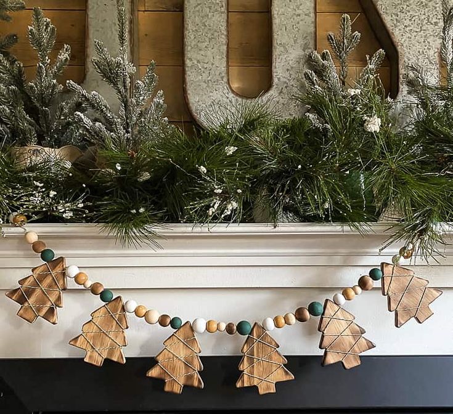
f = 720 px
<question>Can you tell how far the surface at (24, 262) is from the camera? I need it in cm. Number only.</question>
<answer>143</answer>
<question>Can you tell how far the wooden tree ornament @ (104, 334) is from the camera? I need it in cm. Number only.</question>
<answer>138</answer>
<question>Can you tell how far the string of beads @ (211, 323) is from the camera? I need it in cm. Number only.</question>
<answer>138</answer>
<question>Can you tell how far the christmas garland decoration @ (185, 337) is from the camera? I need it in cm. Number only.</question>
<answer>138</answer>
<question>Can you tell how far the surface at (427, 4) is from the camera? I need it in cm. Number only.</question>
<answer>165</answer>
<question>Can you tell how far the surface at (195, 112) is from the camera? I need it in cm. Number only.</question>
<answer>163</answer>
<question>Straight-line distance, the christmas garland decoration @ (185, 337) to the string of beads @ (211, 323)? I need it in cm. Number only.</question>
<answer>6</answer>
